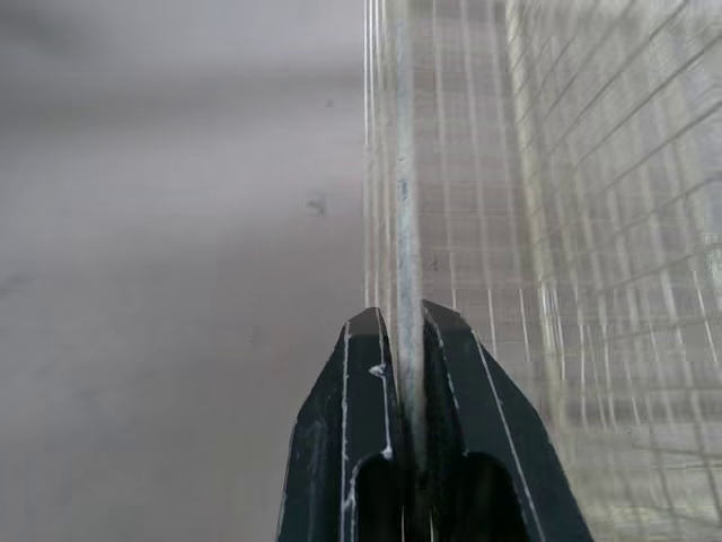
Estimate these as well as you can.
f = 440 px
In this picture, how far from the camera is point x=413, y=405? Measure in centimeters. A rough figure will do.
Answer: Around 7 cm.
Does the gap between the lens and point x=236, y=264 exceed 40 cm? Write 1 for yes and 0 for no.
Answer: 0
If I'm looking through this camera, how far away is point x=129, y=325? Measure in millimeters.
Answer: Maybe 162 mm.
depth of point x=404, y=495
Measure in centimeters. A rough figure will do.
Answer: I'd estimate 6 cm.
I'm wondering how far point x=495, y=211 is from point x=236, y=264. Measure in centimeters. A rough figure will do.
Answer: It's about 11 cm.
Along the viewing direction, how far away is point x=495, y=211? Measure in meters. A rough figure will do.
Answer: Looks like 0.19 m.
